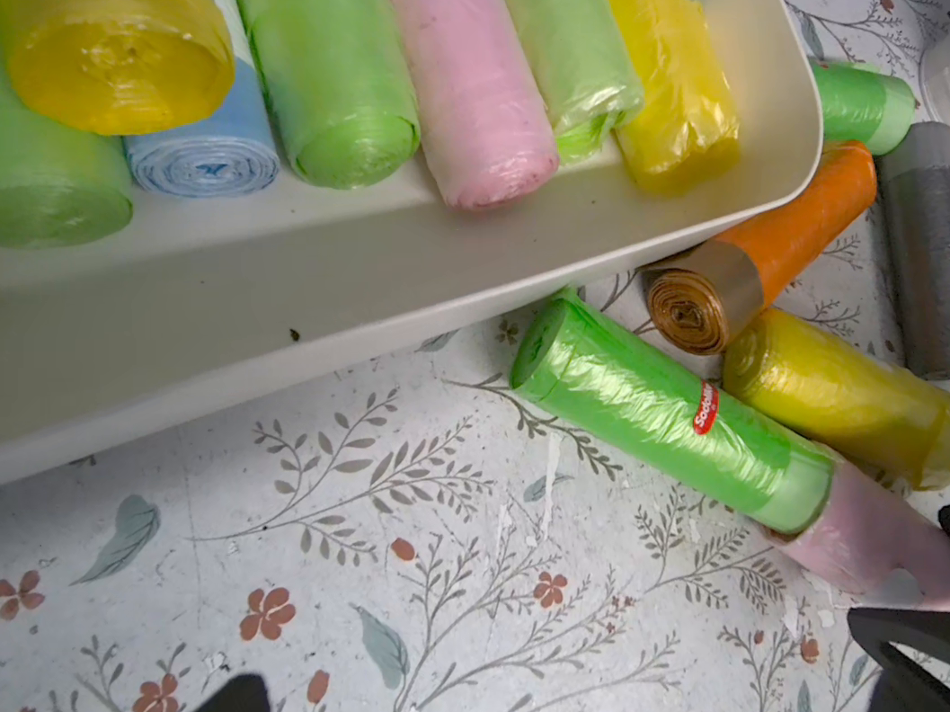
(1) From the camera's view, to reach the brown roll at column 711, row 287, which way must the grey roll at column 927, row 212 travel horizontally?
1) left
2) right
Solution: 1) left
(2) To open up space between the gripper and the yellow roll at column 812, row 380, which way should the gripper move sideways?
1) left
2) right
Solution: 1) left
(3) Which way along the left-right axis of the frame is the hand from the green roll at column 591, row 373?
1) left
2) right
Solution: 1) left
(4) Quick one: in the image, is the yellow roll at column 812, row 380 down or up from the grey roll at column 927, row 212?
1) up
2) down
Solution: 2) down
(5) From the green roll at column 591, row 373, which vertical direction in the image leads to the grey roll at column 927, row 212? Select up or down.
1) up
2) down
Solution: 1) up
